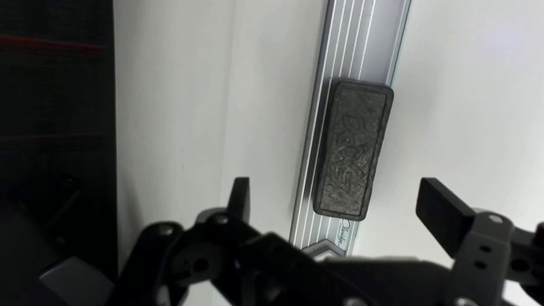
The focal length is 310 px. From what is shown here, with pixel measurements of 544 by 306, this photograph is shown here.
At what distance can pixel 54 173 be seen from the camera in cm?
122.1

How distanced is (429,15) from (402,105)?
0.270ft

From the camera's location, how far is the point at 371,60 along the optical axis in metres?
0.302

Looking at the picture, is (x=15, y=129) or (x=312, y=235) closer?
(x=312, y=235)

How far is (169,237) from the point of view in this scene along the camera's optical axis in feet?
0.337

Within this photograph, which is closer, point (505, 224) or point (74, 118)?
point (505, 224)

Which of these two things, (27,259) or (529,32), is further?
(27,259)

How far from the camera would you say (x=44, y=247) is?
75.9 centimetres

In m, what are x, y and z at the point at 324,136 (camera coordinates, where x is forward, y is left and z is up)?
(0.289, -0.045, 0.017)

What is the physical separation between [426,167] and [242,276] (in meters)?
0.249

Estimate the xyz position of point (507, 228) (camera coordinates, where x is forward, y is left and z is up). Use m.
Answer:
(0.110, -0.082, -0.026)

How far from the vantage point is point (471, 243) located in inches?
3.69

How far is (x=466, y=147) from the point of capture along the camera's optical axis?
0.869 ft

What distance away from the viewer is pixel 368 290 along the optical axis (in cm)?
8.3

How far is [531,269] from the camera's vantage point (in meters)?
0.112

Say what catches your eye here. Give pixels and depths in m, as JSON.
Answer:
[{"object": "eraser", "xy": [355, 148], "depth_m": 0.284}]

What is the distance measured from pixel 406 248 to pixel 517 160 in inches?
5.02
